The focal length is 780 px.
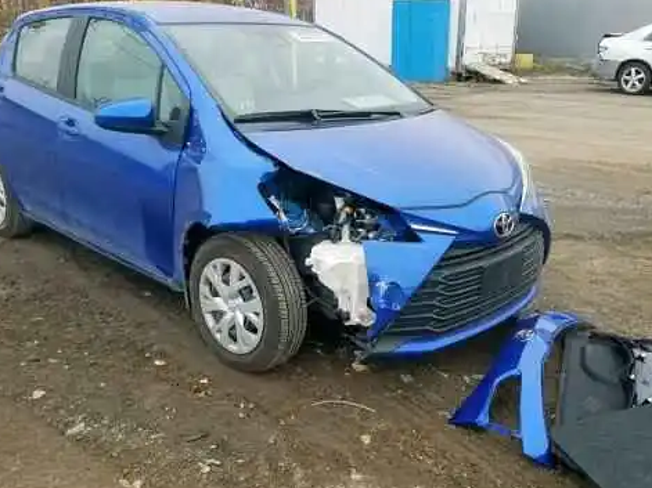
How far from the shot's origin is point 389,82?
4.61 m

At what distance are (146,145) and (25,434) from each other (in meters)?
1.46

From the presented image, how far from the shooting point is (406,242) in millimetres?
3204

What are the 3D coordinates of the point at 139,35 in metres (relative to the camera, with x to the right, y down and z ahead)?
(-0.98, -1.10, 4.12)

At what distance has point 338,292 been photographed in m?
3.24

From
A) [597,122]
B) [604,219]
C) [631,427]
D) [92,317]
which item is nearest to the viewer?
[631,427]

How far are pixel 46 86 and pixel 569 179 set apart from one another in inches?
203

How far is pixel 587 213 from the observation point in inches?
256

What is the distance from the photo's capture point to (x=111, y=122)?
12.2 feet

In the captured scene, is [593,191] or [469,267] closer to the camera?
[469,267]

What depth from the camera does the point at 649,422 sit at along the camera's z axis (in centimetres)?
291

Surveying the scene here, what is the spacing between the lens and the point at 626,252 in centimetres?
550

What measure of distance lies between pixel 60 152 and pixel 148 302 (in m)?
0.98

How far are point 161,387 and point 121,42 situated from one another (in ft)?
6.32

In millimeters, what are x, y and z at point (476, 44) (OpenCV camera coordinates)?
(3723, -4917, 19106)

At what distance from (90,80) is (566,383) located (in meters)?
2.98

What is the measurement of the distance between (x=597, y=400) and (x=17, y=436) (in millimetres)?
2321

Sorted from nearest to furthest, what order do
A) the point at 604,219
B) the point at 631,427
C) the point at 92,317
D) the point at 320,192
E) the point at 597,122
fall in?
the point at 631,427
the point at 320,192
the point at 92,317
the point at 604,219
the point at 597,122

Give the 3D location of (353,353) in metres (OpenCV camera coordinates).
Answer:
(0.14, 0.53, 3.81)

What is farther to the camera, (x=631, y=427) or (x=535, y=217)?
(x=535, y=217)

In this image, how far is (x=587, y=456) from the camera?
9.09 feet

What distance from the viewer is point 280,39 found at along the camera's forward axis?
443 centimetres

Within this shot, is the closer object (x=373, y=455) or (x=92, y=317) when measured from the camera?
(x=373, y=455)
